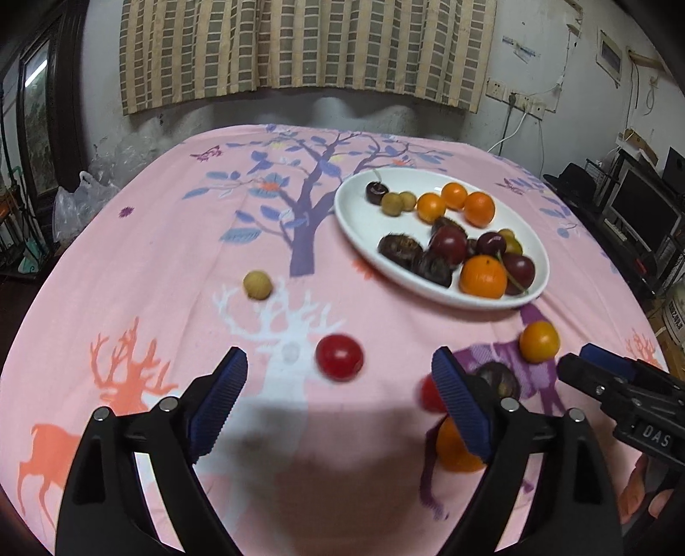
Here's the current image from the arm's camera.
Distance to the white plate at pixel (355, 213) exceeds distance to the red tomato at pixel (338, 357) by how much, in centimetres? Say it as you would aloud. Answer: thirteen centimetres
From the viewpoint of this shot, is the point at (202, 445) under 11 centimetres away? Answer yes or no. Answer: yes
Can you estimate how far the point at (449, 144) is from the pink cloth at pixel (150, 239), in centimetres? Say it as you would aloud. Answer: sixty-six centimetres
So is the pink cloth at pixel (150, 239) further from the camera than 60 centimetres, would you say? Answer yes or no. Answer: no
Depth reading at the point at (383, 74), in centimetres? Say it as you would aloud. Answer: sixty-nine centimetres
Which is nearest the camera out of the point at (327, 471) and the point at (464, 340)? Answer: the point at (327, 471)
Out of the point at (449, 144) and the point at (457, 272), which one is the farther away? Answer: the point at (449, 144)
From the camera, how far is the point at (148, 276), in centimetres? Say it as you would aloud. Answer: twenty-one centimetres
